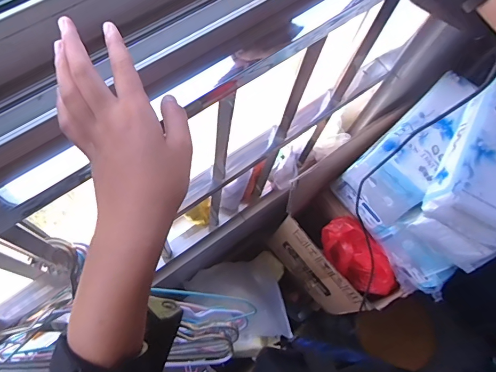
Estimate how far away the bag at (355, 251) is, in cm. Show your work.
Opposite edges: (327, 223), (390, 293)
Physical span ≈ 21.5 cm
Apparent span = √((390 - 327)² + (293 - 223)²) = 94 px
Focal length ≈ 380 px
Distance from the camera = focal length × physical span / apparent span = 380 × 21.5 / 94 = 86.9 cm
